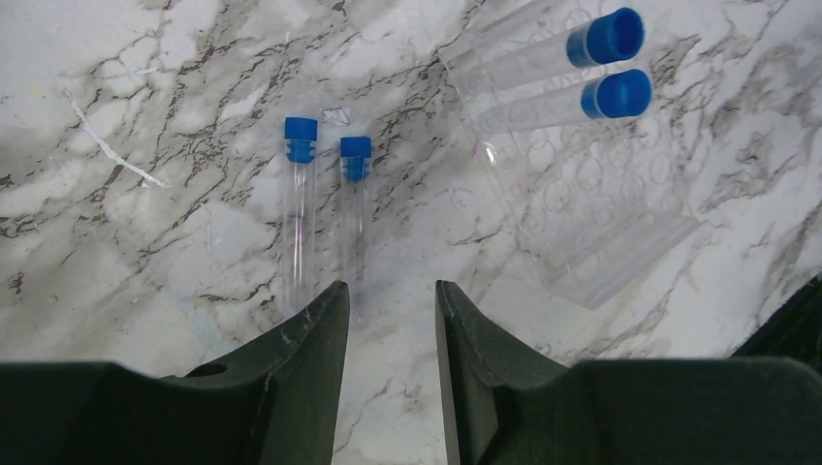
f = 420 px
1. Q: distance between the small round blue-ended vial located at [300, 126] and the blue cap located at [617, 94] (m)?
Best guess: 0.110 m.
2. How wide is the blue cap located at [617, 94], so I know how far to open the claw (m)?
About 0.012 m, judging by the image.
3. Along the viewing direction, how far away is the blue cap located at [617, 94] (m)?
Looks like 0.117 m.
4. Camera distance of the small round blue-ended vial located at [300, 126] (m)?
Looks like 0.161 m.
